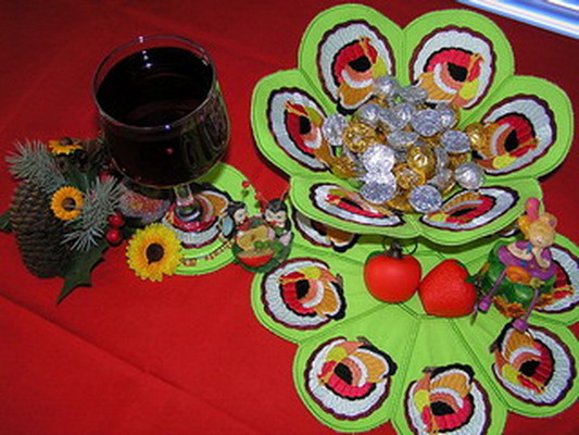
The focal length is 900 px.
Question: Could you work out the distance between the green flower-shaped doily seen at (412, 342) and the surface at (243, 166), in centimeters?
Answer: Looks like 20.8 cm.

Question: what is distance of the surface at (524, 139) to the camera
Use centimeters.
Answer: That's 64.4 cm.

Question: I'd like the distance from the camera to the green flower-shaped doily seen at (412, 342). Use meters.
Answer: Depth: 0.642 m.

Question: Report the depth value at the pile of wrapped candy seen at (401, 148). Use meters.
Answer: Roughly 0.642 m from the viewpoint.

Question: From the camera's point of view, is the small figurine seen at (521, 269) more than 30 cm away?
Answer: yes

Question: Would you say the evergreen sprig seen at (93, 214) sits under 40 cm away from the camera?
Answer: no

